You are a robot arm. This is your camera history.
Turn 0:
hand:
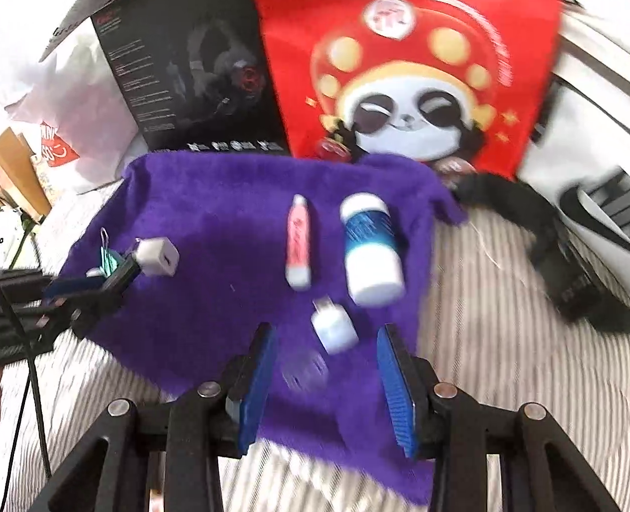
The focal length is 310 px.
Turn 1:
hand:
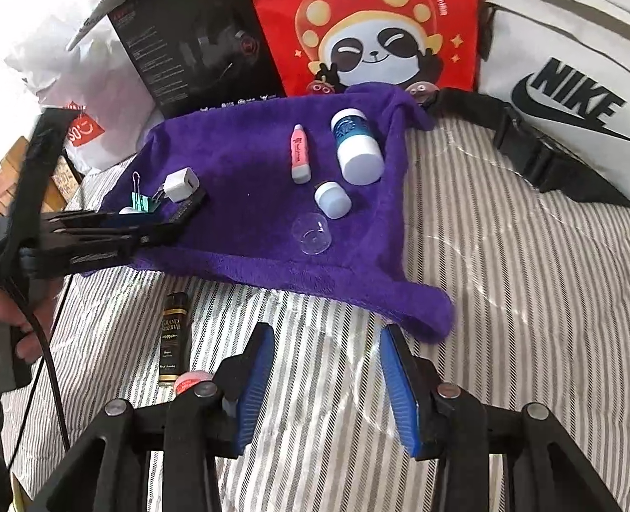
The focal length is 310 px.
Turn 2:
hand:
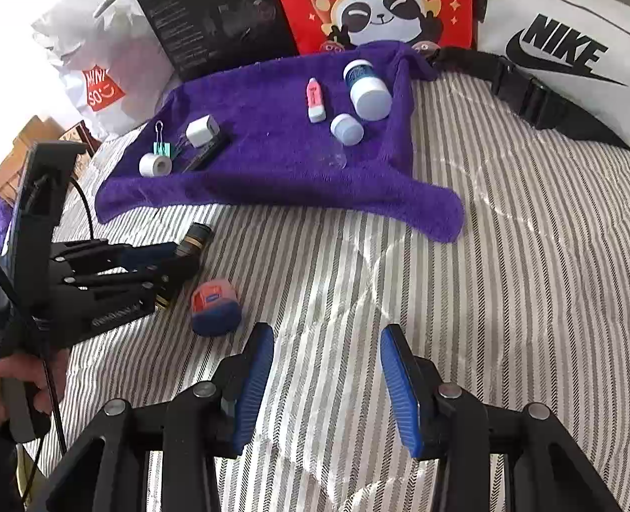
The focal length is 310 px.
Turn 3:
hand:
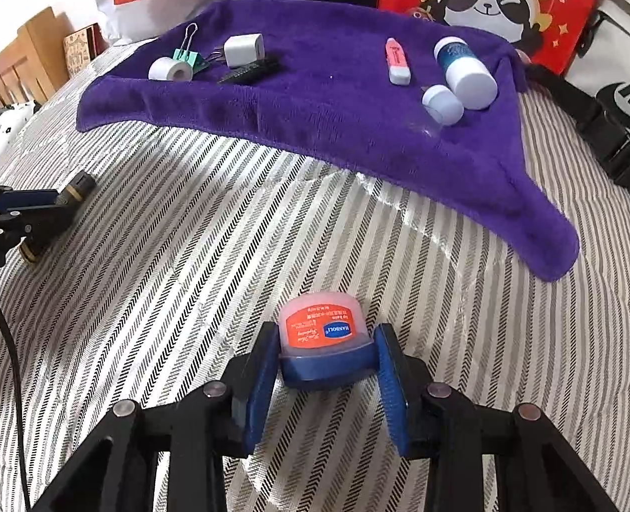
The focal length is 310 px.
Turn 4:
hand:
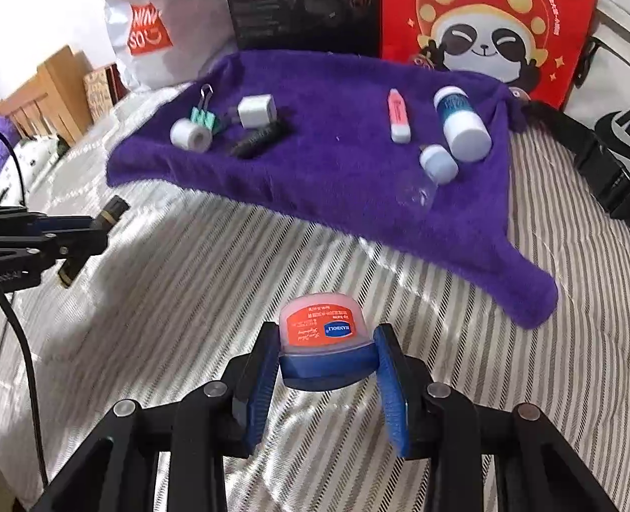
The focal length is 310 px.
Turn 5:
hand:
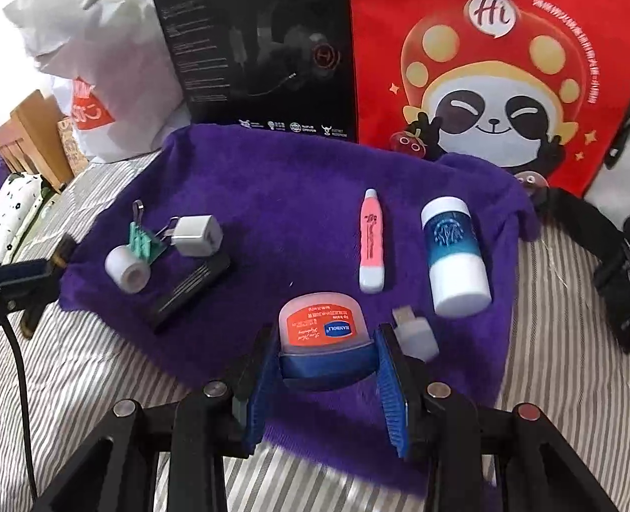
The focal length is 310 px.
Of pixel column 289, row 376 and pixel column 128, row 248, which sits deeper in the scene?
pixel column 128, row 248

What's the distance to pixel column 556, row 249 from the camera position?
200 mm

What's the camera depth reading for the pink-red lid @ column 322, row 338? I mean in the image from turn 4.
107 mm

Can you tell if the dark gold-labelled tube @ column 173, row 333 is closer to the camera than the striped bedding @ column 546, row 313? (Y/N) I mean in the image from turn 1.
N

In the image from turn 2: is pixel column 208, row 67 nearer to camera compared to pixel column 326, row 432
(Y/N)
N

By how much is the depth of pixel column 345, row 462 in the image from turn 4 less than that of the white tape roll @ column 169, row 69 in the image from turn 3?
68 mm

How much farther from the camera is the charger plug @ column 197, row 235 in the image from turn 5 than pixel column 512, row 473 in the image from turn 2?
161 mm

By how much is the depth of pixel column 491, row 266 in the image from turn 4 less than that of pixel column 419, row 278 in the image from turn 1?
58 mm

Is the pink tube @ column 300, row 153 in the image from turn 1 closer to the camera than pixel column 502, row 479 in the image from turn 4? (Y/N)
N

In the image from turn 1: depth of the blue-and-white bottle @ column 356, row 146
235 mm

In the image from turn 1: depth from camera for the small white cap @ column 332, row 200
231 mm

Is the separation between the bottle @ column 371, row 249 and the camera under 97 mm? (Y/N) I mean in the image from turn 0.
N

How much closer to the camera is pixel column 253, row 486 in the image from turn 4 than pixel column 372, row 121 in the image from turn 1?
161 mm

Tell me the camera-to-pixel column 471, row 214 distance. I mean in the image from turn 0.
250 mm

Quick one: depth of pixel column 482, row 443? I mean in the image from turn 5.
62 mm

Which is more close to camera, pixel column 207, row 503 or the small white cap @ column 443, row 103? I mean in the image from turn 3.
pixel column 207, row 503

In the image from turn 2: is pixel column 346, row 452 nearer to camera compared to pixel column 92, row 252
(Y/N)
Y

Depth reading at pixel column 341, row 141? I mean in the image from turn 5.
243 mm

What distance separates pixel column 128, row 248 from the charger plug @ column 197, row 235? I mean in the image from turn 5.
72 mm

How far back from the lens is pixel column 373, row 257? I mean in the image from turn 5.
200 mm

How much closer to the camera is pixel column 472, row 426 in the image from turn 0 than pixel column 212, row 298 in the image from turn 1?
182 mm

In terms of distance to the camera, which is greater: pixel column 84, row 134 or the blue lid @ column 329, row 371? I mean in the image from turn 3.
pixel column 84, row 134

